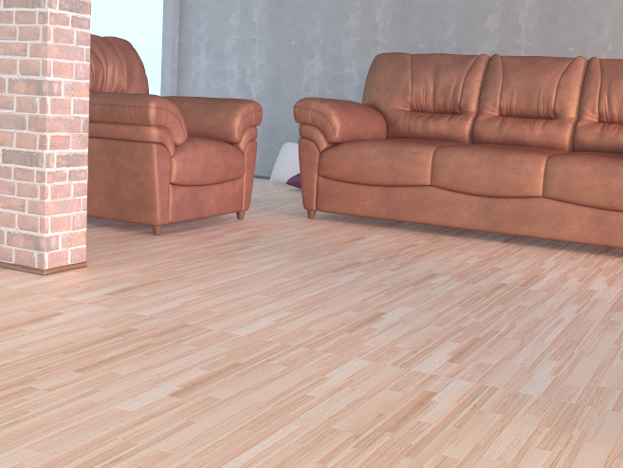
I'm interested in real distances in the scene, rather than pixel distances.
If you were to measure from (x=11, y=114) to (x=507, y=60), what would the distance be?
2.92 meters

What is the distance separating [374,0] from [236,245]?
3.10 m

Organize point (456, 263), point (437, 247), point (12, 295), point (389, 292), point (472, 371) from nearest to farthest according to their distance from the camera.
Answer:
point (472, 371) → point (12, 295) → point (389, 292) → point (456, 263) → point (437, 247)

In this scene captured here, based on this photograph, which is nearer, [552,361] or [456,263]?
[552,361]

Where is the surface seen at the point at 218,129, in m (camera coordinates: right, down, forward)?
(-0.47, -0.53, 4.24)

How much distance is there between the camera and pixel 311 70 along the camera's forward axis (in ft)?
20.9

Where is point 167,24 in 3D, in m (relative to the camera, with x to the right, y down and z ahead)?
(-1.18, -1.71, 6.85)

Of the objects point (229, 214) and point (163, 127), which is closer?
point (163, 127)

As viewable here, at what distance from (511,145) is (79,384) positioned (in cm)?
315

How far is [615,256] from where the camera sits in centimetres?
388

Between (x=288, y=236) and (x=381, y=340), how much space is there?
1.69m

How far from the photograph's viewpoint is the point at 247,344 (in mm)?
2207

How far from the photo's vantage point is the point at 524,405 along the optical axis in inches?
73.0

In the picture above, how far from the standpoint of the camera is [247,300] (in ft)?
8.78

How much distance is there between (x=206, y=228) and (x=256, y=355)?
201 centimetres

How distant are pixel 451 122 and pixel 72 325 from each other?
2.97 m

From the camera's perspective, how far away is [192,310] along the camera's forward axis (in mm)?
2514

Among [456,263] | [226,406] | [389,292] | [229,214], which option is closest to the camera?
[226,406]

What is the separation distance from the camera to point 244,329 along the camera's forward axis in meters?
2.34

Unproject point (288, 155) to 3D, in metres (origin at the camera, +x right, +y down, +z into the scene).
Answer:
(-0.17, -0.59, 6.25)

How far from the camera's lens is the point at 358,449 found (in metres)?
1.58

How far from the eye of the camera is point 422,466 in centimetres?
152

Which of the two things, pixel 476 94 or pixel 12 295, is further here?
pixel 476 94
